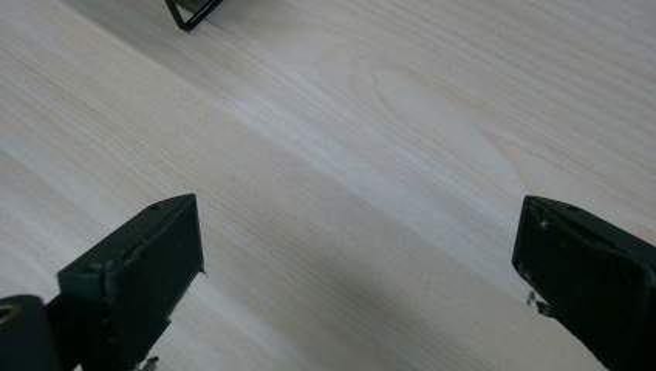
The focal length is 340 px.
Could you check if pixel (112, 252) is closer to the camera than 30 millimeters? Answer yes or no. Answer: no
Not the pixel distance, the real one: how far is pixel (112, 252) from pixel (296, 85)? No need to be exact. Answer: 144 millimeters
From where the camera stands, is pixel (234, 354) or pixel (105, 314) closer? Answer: pixel (105, 314)
